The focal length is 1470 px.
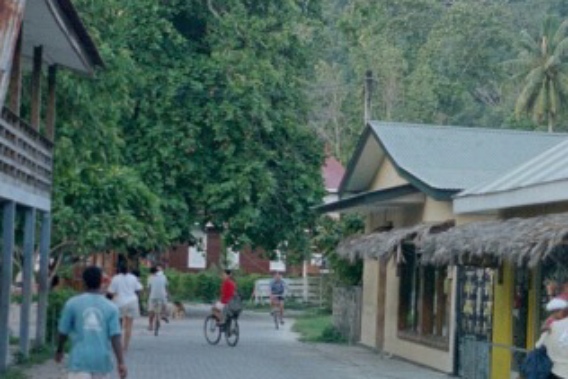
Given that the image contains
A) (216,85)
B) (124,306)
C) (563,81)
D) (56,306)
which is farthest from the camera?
(563,81)

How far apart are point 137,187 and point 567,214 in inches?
644

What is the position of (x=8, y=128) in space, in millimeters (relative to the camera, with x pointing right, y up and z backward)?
(-3737, 825, -20096)

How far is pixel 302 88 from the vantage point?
42714 millimetres

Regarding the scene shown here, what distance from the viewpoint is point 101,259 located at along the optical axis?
49418 mm

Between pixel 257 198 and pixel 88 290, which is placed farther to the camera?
pixel 257 198

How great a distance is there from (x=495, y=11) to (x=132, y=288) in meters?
53.0

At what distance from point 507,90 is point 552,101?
259 inches

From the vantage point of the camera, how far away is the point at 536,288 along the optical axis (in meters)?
21.7

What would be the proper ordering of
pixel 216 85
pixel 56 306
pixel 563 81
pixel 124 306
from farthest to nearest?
pixel 563 81 → pixel 216 85 → pixel 56 306 → pixel 124 306

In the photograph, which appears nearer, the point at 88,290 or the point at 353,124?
the point at 88,290

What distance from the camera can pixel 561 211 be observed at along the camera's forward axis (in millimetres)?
20215

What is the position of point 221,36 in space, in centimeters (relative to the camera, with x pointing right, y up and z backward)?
(-147, 363, -3531)

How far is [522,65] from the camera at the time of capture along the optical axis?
66.8 meters

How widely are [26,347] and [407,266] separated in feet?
30.5

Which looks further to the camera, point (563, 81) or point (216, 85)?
point (563, 81)

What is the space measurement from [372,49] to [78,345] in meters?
52.0

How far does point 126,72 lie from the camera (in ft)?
99.2

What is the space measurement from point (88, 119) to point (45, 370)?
711 cm

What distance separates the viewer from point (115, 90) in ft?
98.4

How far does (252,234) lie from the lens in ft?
132

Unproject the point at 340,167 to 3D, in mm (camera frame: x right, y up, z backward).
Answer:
(2988, 1132, -77755)

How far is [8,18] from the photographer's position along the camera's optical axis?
61.8 ft
